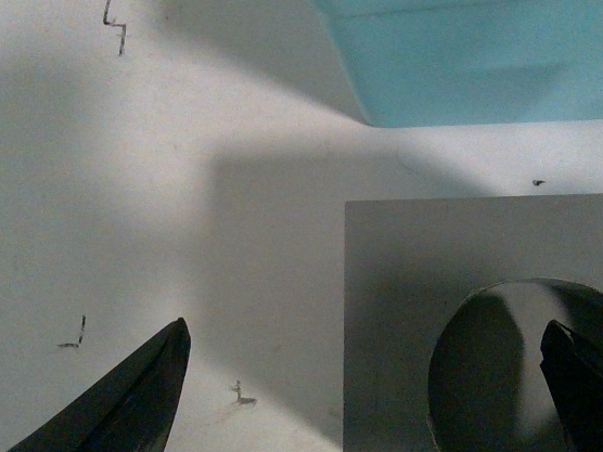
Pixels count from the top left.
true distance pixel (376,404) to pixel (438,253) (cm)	4
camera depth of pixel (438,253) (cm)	10
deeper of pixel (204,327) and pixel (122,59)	pixel (122,59)
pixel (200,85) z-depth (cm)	23
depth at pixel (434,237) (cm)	10
